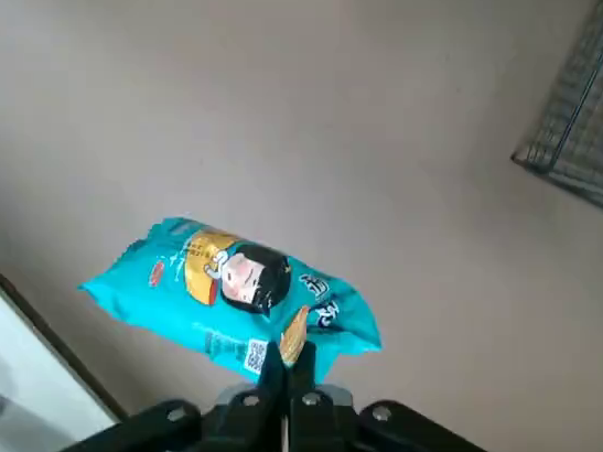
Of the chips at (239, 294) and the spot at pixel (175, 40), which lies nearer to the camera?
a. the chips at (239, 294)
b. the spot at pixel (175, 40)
a.
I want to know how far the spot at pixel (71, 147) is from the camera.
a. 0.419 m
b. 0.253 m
a.
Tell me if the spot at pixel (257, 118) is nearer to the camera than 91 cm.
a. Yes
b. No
a.
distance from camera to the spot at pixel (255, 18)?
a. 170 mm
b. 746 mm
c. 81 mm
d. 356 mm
d.
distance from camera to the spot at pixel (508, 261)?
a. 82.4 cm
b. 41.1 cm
b.
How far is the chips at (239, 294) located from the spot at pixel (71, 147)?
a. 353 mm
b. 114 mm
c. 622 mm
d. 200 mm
a.
